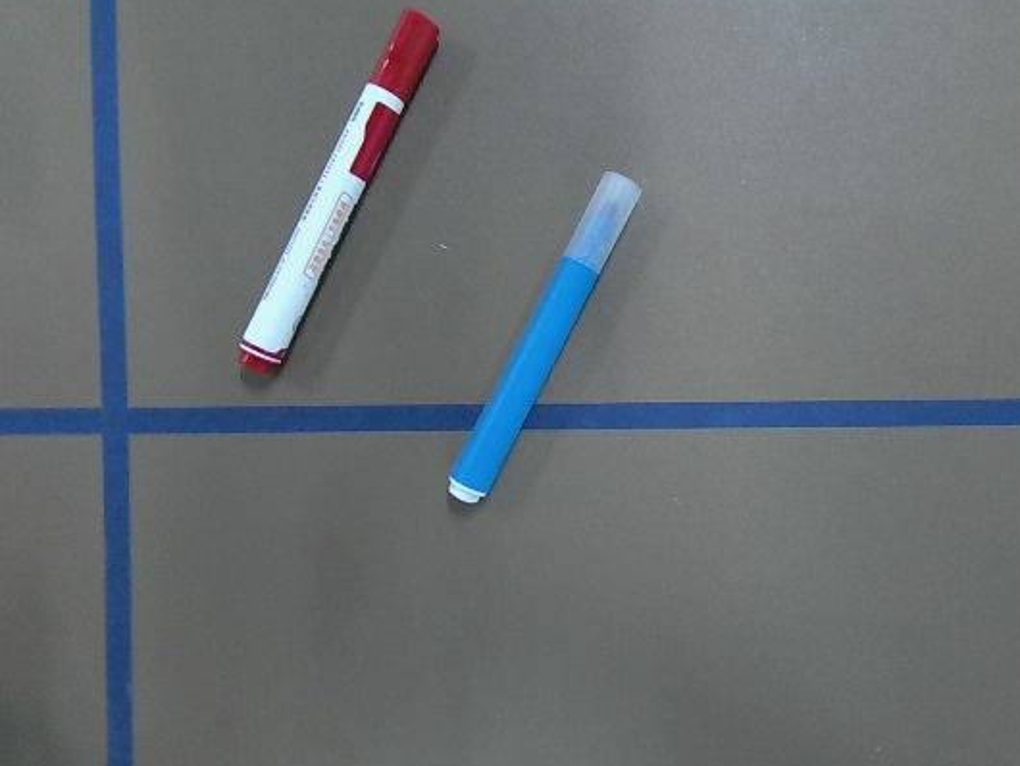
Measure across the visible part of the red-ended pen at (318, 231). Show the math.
True size ≈ 14.4 cm
Opposite edges: (252, 369), (424, 16)
Apparent size = √((424 − 252)² + (369 − 16)²) = 393 px
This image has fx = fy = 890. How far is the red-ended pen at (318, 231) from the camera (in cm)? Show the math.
Depth = focal length × true size / apparent size = 890 × 14.4 / 393 = 32.6 cm
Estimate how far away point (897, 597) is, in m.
0.337
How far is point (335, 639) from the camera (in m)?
0.338
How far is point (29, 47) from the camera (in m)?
0.337
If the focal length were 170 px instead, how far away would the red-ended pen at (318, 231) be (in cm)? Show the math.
Depth = focal length × true size / apparent size = 170 × 14.4 / 393 = 6.2 cm
